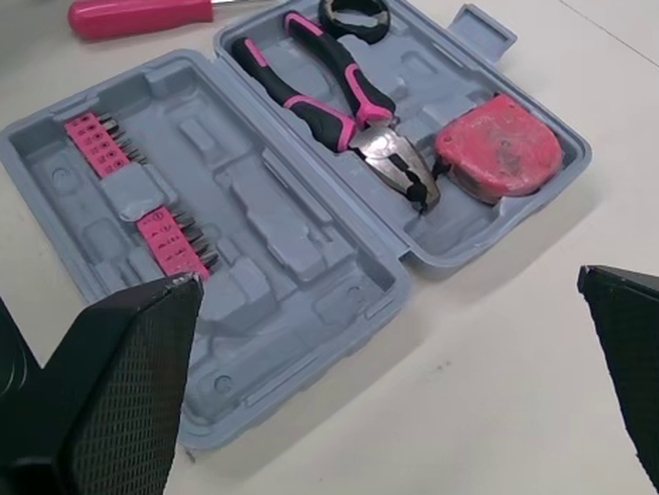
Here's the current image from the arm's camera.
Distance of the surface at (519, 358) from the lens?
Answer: 25.8 cm
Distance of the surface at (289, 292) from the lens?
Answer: 25.8 cm
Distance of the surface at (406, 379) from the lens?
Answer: 25.2 cm
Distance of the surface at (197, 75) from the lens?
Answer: 32.1 cm
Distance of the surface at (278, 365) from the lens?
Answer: 24.2 cm
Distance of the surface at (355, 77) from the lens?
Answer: 31.5 cm
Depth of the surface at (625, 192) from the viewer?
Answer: 30.8 cm
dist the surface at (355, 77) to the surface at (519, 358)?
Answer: 17.4 cm
